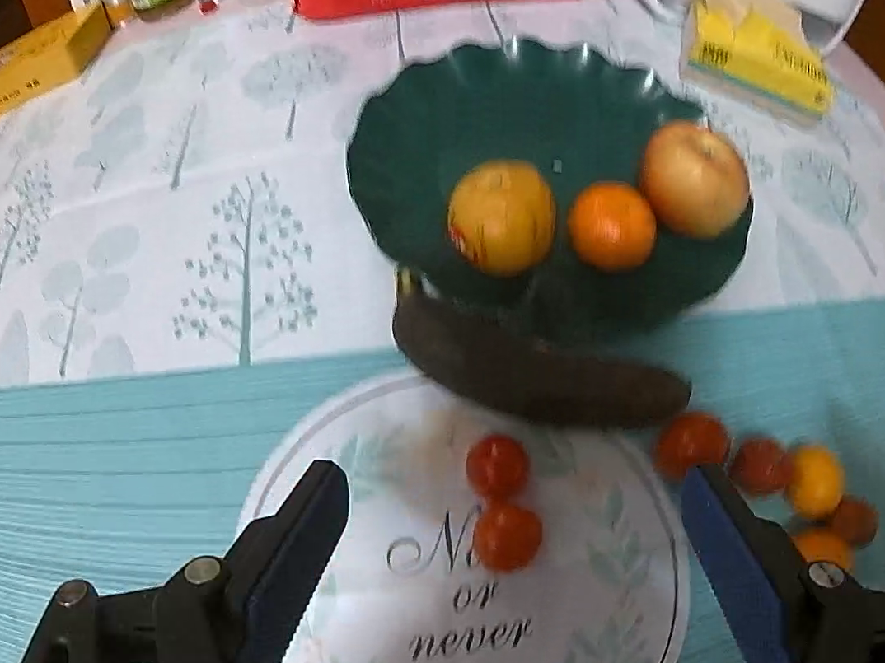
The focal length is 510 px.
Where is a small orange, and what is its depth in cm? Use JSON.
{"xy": [610, 221], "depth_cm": 24.4}
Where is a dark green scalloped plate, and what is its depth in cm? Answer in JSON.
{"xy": [573, 114], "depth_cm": 32.4}
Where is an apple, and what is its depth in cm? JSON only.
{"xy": [692, 173], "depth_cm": 23.9}
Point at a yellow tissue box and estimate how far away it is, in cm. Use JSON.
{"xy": [756, 54], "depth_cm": 33.6}
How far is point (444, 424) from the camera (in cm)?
22.7
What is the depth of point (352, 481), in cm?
21.0
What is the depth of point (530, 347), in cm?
21.7
